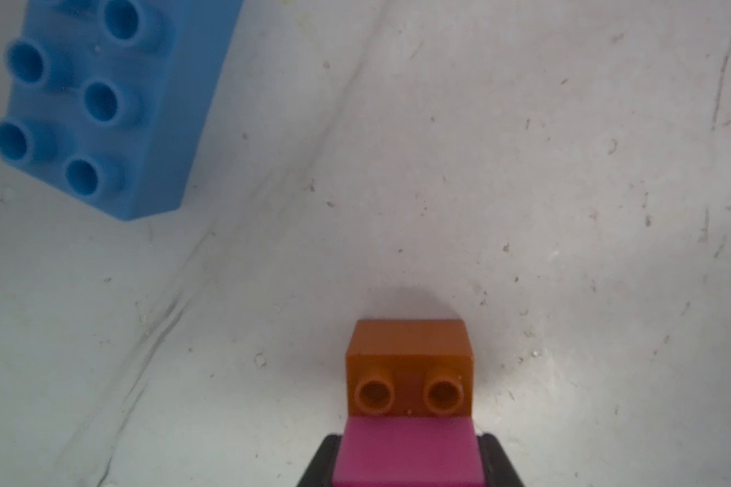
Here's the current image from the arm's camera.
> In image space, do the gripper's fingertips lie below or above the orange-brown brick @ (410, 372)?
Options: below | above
below
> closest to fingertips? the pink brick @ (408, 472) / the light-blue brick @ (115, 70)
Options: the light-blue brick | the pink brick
the pink brick
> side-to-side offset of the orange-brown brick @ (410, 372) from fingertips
Left: 0.1 centimeters.
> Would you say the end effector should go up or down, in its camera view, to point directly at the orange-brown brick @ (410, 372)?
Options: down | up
up
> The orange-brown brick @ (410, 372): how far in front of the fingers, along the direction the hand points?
0.5 centimeters.
